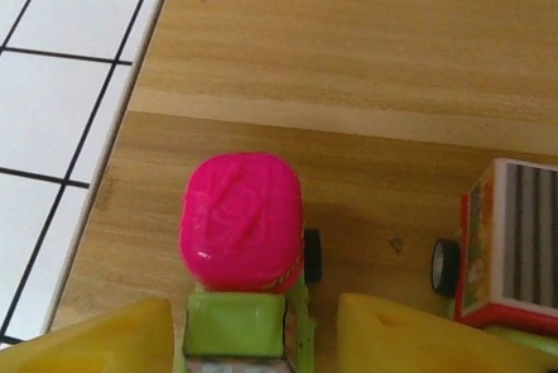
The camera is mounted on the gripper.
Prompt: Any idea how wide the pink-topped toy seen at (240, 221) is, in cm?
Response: 2.4

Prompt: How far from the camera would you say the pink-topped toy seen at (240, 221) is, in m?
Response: 0.095

